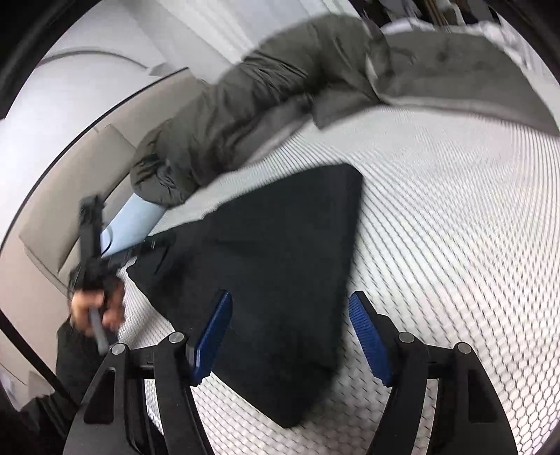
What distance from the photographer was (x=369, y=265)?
0.21m

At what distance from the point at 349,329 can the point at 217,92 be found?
2.382 ft

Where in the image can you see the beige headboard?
[70, 196]

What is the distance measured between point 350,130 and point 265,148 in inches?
10.21

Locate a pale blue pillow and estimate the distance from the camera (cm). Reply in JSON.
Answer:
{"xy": [129, 224], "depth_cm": 71.0}

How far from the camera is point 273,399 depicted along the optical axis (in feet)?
0.44

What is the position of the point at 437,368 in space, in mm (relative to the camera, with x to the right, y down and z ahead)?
(56, 48, 54)

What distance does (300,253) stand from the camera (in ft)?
0.70

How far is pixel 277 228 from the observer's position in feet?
0.82

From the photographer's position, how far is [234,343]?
180mm

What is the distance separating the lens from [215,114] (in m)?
0.56

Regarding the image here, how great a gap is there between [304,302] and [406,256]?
4.43 inches

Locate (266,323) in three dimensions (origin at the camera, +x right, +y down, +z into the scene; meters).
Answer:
(-0.019, 0.076, 0.181)

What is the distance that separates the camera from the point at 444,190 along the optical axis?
21.1cm

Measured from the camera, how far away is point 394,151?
313 mm

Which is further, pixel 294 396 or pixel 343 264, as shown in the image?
pixel 343 264

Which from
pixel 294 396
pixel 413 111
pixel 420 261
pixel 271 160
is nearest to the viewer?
pixel 294 396

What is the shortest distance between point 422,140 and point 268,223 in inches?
11.85

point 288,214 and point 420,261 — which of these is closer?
point 420,261
